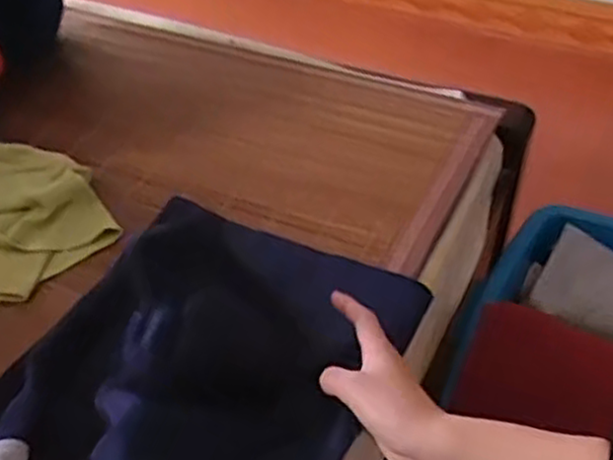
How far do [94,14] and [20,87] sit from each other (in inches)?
8.31

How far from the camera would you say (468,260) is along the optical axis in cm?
70.2

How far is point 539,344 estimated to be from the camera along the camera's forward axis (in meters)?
0.71

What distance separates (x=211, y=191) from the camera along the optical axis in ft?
2.51

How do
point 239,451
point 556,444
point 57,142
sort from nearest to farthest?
point 556,444 < point 239,451 < point 57,142

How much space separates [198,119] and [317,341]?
1.265ft

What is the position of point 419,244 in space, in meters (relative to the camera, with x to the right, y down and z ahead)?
(0.105, 0.014, 0.682)

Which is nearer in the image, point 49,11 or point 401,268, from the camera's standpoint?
point 401,268

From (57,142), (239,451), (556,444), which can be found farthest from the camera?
(57,142)

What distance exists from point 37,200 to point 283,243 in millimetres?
232

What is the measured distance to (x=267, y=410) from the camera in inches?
19.72

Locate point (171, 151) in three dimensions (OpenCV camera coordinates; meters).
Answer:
(-0.145, -0.083, 0.818)

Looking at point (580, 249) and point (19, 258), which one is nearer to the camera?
point (19, 258)

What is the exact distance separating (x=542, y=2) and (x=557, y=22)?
104 mm

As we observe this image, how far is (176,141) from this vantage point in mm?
828

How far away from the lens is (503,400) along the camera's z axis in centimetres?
75.1

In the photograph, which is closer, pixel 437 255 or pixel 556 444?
pixel 556 444

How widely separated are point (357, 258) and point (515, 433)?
0.27m

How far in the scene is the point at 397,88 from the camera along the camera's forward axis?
0.90 metres

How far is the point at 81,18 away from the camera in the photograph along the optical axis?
99.9 cm

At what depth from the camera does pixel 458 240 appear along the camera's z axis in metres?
0.70

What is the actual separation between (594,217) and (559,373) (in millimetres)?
273

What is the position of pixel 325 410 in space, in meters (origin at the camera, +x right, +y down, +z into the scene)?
(0.013, 0.127, 0.508)
